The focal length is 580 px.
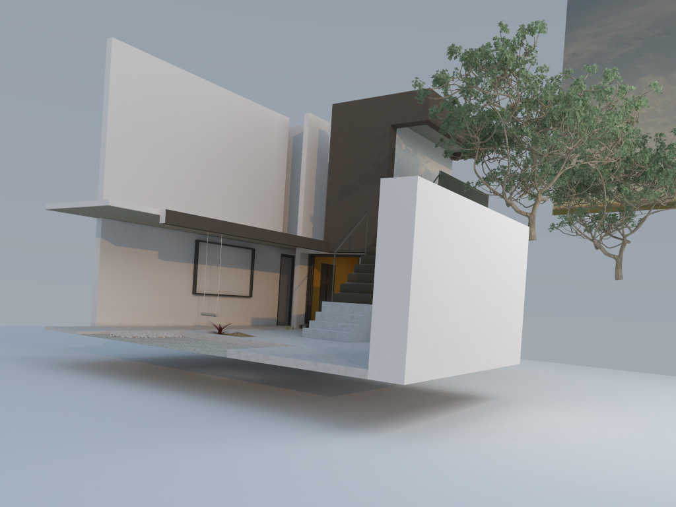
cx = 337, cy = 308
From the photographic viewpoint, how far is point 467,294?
7936 millimetres

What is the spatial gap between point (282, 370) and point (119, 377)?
11.3 feet

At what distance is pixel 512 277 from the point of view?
944cm

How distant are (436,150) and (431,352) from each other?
1022cm

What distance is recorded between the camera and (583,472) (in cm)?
579

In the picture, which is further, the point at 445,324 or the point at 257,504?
the point at 445,324

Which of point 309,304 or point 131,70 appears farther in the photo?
point 309,304

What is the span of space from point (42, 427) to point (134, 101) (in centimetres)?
825

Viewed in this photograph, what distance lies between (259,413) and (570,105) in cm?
870

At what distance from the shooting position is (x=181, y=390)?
897 cm

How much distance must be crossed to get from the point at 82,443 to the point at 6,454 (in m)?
0.68

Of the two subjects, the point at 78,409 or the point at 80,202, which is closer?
the point at 78,409

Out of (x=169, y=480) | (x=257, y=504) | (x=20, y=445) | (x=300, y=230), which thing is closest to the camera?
(x=257, y=504)

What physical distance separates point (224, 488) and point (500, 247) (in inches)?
233

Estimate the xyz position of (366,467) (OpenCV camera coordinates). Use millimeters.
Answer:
(263, 1493, 5470)

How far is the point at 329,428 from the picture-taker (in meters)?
7.00

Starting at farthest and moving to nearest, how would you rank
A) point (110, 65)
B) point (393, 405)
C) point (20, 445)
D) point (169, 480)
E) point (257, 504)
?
point (110, 65) > point (393, 405) > point (20, 445) > point (169, 480) > point (257, 504)

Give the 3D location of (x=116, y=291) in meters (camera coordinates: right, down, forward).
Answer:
(-4.60, -0.36, 12.10)

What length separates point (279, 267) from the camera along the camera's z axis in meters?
16.3

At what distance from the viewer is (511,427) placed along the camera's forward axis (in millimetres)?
7769

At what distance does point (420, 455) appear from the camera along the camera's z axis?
602 centimetres

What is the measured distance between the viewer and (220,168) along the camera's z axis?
14.3m

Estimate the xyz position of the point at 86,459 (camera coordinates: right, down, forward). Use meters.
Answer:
(-2.23, 1.34, 5.18)
